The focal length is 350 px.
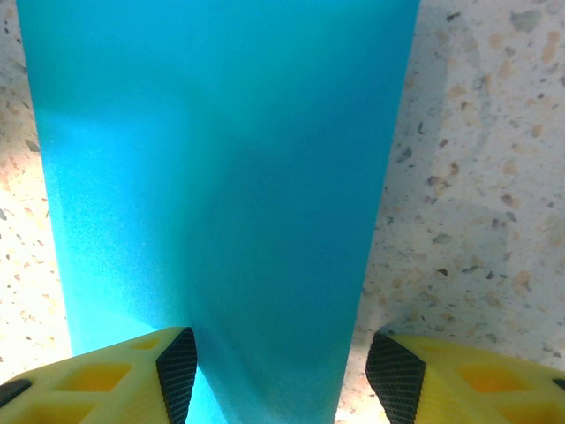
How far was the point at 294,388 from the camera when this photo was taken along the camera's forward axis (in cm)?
9.7

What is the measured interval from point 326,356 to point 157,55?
0.09 meters

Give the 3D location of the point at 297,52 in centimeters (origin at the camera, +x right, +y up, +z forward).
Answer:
(0.3, 3.3, 6.9)

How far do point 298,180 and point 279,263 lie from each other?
22mm

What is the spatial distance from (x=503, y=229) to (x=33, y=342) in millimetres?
146

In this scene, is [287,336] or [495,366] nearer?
[495,366]

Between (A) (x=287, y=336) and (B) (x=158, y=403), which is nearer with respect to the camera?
(B) (x=158, y=403)

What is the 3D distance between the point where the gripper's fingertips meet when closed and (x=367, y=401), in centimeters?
2.8

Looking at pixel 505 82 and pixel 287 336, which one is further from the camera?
pixel 287 336

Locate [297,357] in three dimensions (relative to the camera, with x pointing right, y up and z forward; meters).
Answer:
(0.004, -0.039, 0.094)

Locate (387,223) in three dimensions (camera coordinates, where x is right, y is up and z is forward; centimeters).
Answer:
(2.3, -0.2, 7.8)

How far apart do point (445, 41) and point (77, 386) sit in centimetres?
9.6

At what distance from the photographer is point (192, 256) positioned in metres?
0.09

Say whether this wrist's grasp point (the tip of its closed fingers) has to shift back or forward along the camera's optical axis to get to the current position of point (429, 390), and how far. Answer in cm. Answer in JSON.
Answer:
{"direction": "back", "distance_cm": 2.8}

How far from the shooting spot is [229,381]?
102mm

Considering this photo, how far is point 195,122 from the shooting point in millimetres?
79

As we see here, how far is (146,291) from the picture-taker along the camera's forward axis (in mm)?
98

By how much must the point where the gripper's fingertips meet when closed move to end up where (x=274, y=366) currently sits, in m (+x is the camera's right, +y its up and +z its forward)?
(-0.004, -0.008, 0.003)

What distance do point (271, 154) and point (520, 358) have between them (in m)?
0.08

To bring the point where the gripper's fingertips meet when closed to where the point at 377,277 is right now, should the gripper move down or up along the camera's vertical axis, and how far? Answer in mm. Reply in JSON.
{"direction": "up", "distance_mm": 20}

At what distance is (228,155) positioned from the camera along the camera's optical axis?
0.08 m

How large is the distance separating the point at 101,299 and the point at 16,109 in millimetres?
57

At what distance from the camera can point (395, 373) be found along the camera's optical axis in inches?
3.25

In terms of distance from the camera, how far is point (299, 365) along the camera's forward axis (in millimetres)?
95

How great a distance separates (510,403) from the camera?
56 millimetres
